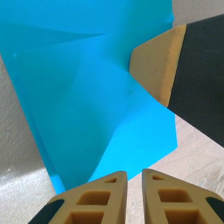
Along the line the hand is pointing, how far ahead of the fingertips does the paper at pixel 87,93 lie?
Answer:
around 2.4 cm
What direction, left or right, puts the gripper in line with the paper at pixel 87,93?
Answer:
left
